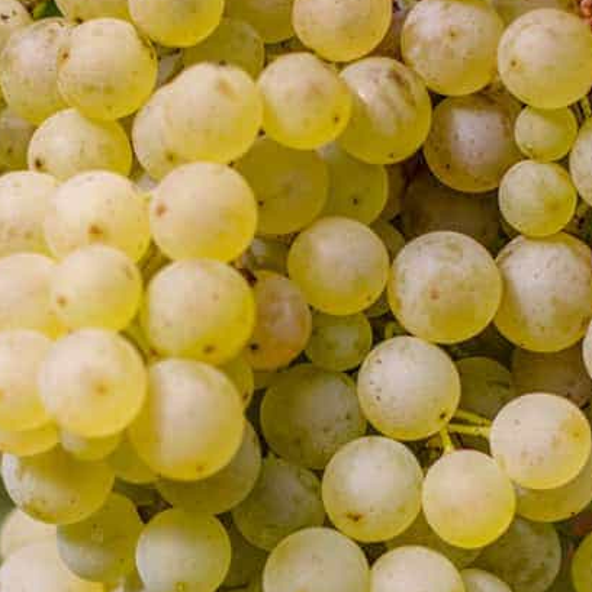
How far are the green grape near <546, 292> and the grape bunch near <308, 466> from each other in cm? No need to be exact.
4
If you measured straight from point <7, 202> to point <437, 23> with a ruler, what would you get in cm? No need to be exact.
6
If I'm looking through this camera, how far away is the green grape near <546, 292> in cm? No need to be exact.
33
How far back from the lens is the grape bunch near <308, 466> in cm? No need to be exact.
33
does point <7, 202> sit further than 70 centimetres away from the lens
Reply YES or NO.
NO
